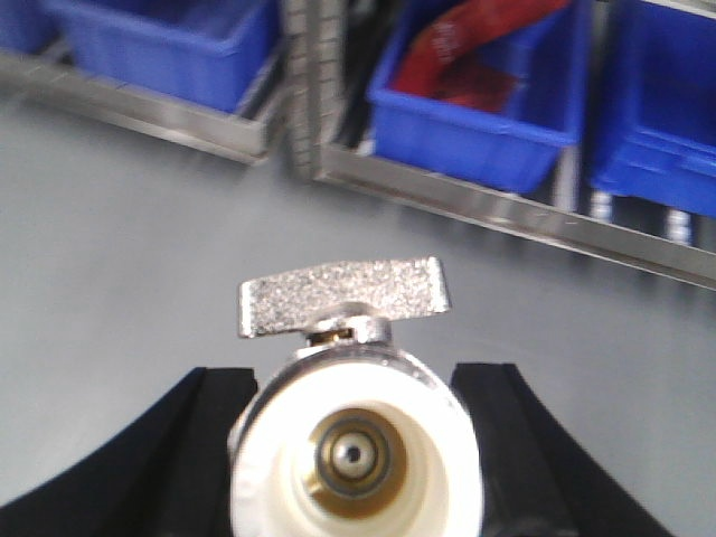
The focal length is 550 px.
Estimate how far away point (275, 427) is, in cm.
9.5
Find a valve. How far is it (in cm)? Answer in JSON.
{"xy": [352, 415], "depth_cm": 10.2}
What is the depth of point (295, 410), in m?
0.097
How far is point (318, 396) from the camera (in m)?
0.099
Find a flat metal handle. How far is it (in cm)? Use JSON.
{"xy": [345, 295], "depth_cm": 12.2}
